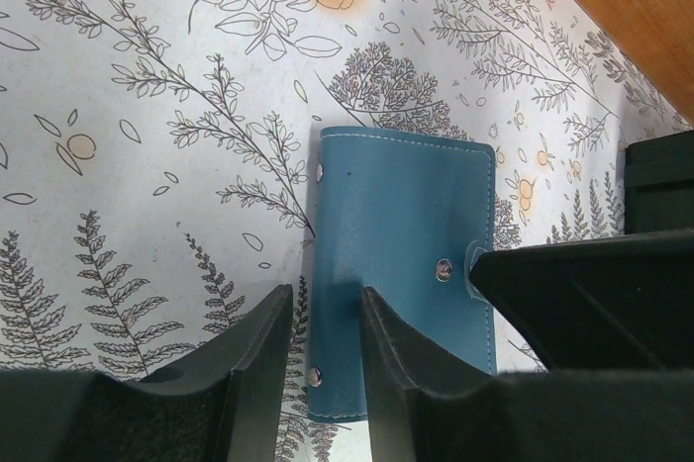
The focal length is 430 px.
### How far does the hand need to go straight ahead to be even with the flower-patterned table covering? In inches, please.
1.1

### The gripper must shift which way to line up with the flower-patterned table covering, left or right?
left

